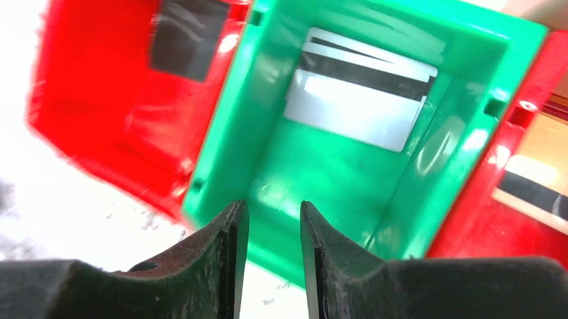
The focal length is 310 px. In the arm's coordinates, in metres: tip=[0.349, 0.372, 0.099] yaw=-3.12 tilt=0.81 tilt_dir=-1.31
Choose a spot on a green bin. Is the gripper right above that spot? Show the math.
Green bin: at (274, 163)
Spot straight below the gripper: (304, 183)
Gap right in the picture ≈ -0.024 m
Gap up in the picture ≈ 0.015 m
Picture right, in the arm's axes = (cos(yaw), sin(yaw)) = (cos(-3.12), sin(-3.12)) = (-1.000, -0.022)
Picture up, in the arm's axes = (-sin(yaw), cos(yaw)) = (0.022, -1.000)
Move = gap right × picture right + gap up × picture up = -0.024 × (-1.000, -0.022) + 0.015 × (0.022, -1.000) = (0.024, -0.014) m
New position = tip + move = (0.349, 0.372) + (0.024, -0.014) = (0.373, 0.358) m
Distance to move = √(0.024² + (-0.014)²) = 0.028 m
Lined up (within 0.02 m)? 0.028 ≥ 0.02, so no
